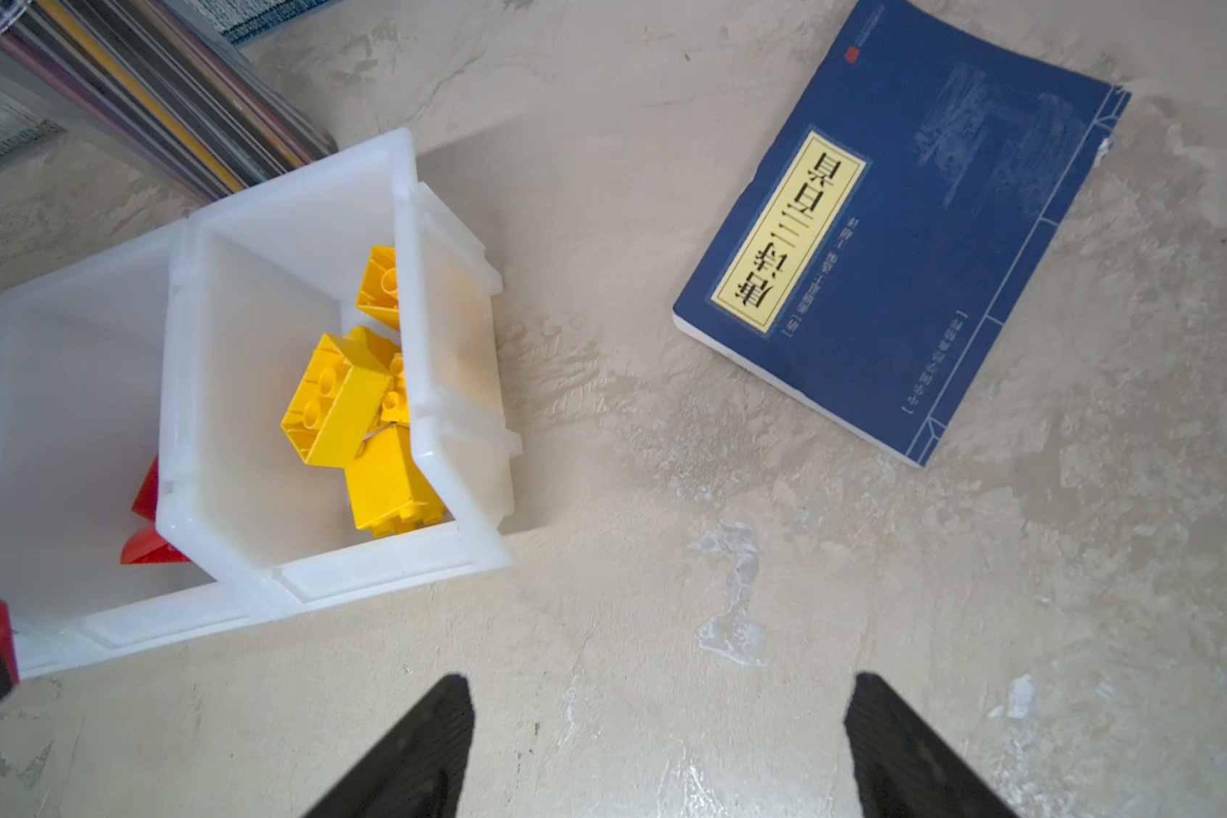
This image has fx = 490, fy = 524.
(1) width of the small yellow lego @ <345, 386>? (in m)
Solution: 0.039
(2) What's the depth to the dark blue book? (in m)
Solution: 0.225
